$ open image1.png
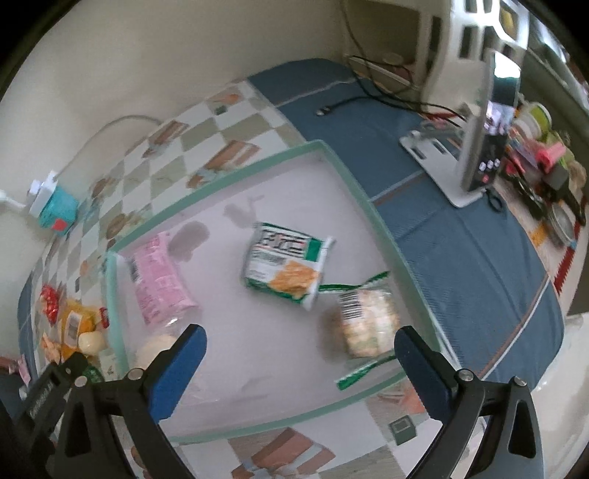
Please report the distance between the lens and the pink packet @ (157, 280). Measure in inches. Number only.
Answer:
7.1
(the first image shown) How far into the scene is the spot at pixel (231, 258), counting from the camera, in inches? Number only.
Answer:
8.4
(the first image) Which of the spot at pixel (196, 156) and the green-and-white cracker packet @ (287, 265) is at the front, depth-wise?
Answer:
green-and-white cracker packet @ (287, 265)
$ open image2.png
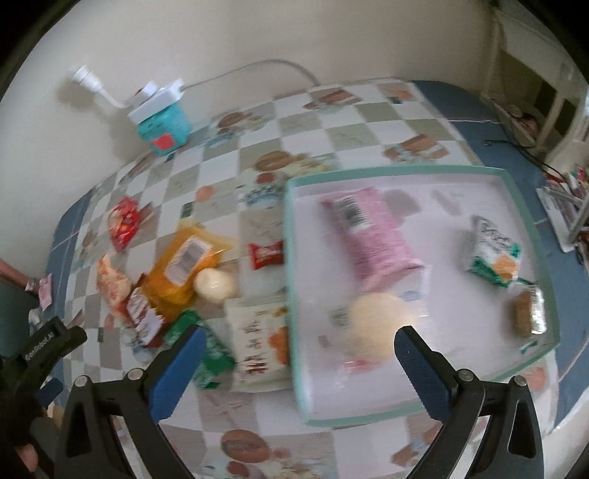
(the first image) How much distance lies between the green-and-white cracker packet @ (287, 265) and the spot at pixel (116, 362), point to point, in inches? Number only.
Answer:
9.1
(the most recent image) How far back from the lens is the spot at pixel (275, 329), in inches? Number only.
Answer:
7.3
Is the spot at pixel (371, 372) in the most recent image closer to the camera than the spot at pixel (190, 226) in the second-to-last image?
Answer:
yes
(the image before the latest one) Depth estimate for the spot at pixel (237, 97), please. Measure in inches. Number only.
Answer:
12.5
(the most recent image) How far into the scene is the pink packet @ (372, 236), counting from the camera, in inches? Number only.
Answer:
7.0
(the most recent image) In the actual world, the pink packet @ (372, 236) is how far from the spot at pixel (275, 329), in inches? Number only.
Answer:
4.4
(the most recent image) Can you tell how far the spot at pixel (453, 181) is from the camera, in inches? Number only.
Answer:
8.7
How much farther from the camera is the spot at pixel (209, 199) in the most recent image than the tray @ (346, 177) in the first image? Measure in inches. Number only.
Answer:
3.1
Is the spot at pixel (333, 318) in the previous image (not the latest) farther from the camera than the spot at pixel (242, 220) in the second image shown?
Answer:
no
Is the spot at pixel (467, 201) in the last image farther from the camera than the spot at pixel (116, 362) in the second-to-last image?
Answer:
yes
